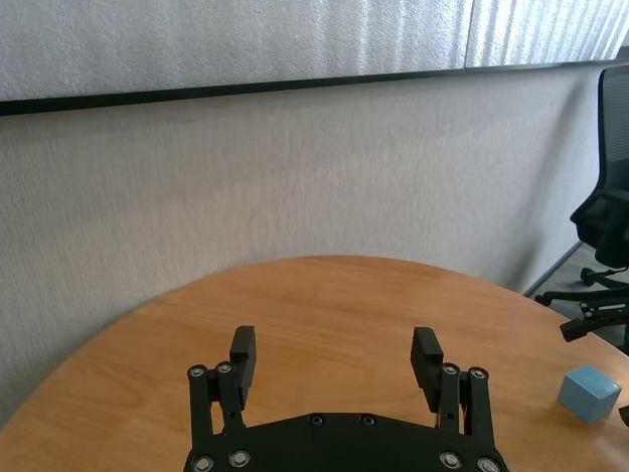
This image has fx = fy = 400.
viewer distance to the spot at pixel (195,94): 0.430m
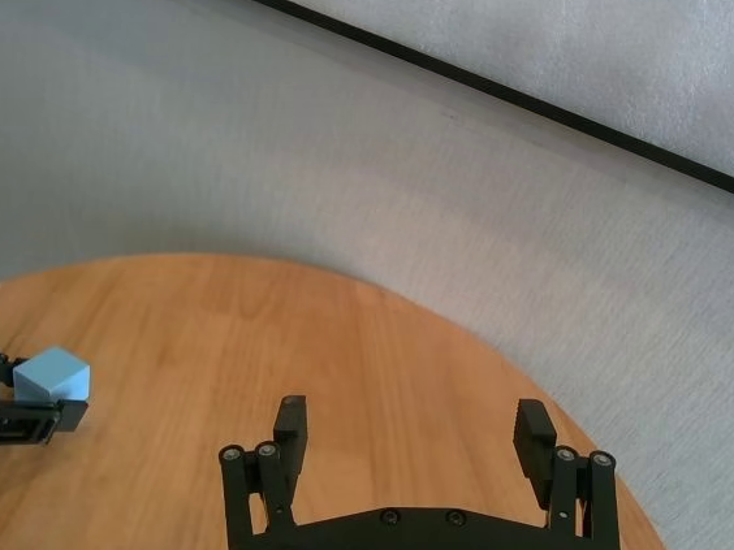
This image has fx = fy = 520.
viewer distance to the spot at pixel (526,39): 0.414m
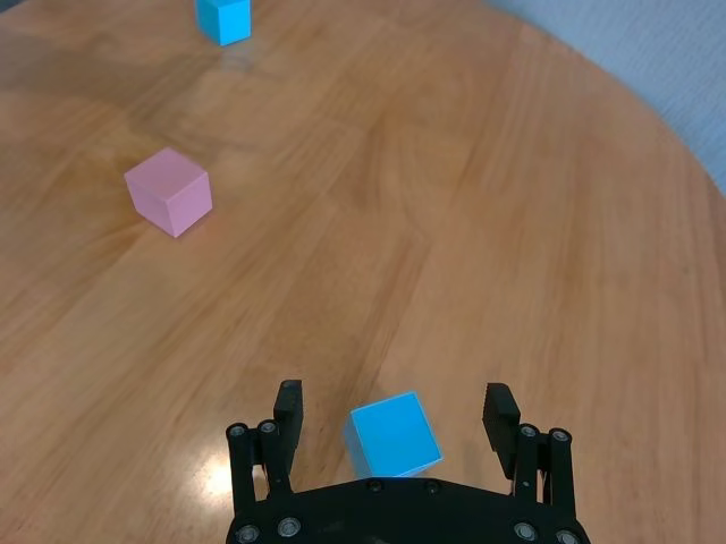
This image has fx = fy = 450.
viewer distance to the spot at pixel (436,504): 0.101m
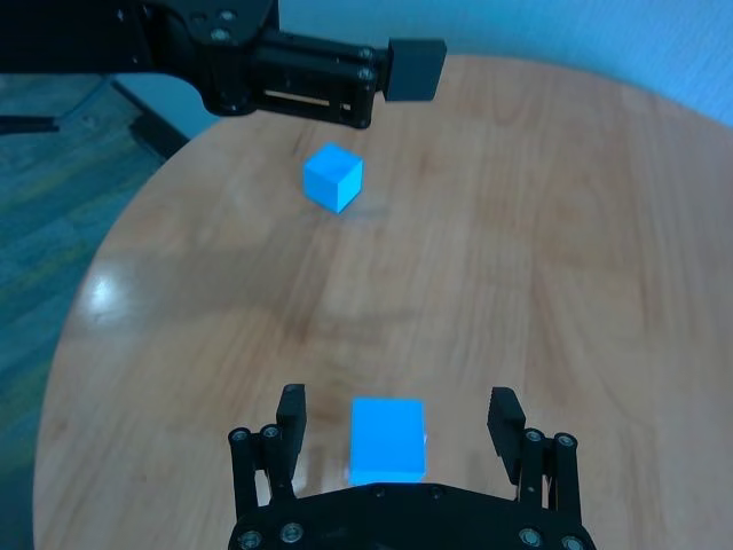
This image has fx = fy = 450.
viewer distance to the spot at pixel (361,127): 0.146m
